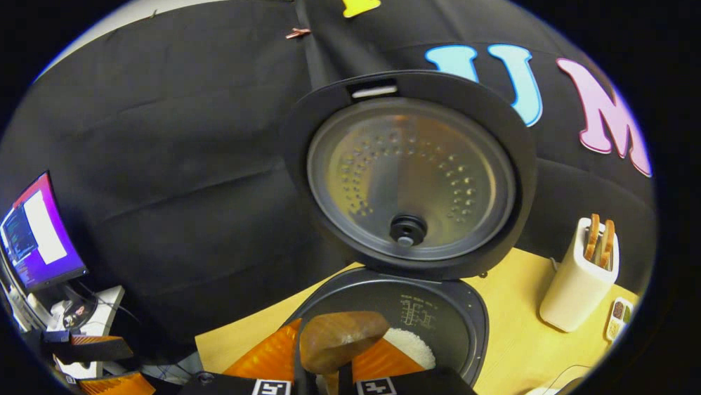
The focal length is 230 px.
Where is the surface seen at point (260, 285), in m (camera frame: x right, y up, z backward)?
(-0.363, -0.402, -0.807)

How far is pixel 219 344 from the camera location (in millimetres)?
302

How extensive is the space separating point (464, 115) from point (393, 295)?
0.238m

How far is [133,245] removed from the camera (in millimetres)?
475

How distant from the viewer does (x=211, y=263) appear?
670mm

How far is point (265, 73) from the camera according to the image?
68.8 cm

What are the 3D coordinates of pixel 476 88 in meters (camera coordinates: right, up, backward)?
(0.078, 0.076, -0.105)

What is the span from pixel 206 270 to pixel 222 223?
21.7 cm

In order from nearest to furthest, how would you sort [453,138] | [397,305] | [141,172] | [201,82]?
[453,138], [397,305], [141,172], [201,82]

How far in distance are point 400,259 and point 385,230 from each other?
0.046 m

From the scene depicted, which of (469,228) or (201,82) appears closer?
(469,228)

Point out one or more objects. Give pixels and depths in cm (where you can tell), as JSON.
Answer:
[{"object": "wooden spoon", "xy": [341, 339]}, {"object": "rice cooker", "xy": [432, 306], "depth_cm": 23.5}]

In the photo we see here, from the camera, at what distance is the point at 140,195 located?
1.596ft

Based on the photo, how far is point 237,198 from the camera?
0.711 metres

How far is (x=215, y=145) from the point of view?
2.082ft

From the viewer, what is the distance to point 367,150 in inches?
7.02

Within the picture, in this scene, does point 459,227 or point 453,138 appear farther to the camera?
point 459,227

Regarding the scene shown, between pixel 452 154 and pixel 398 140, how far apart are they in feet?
0.141
